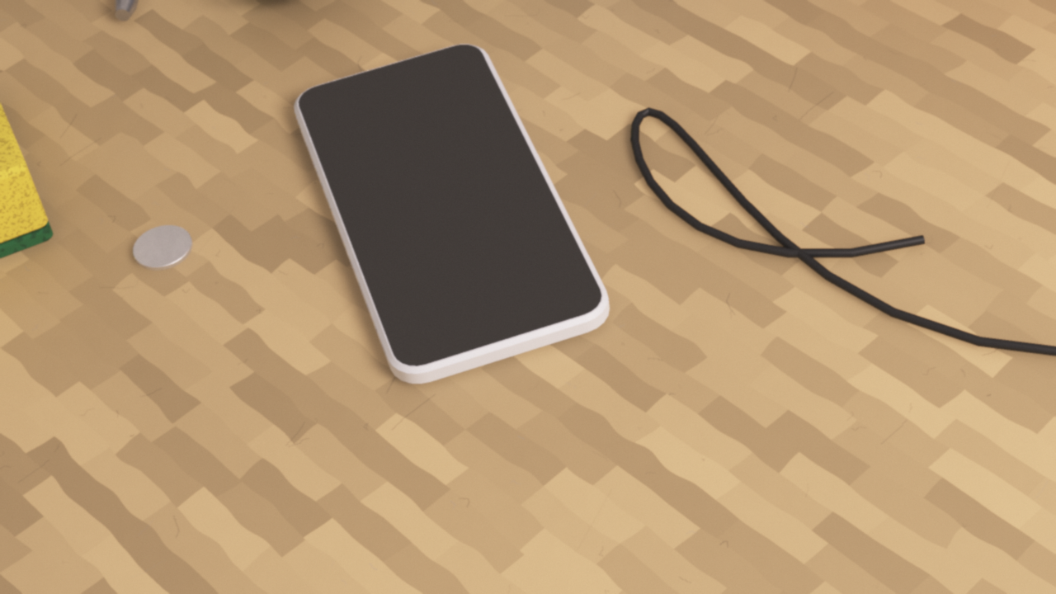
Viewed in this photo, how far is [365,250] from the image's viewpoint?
713 millimetres

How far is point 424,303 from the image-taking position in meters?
0.692

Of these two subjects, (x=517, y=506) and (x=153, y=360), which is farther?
(x=153, y=360)

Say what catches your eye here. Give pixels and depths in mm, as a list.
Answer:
- coin (162,247): 735 mm

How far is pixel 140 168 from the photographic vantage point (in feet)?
2.525

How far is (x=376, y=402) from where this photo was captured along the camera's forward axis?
674 mm

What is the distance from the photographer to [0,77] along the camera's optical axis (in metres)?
0.819

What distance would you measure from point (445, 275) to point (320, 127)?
0.317 feet

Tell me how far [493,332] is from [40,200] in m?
0.180

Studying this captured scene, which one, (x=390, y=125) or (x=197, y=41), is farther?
(x=197, y=41)

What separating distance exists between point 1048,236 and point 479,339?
19.6 cm

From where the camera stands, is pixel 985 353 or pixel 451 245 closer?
pixel 985 353

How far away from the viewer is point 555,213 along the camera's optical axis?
0.715 m

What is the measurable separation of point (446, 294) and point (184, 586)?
0.443 feet

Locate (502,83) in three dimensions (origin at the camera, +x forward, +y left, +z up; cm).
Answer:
(77.0, 1.0, 8.0)

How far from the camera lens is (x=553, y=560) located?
0.621 meters

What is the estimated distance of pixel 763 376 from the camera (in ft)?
2.175

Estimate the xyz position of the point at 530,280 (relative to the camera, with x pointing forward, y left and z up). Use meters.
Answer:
(0.693, -0.001, 0.005)
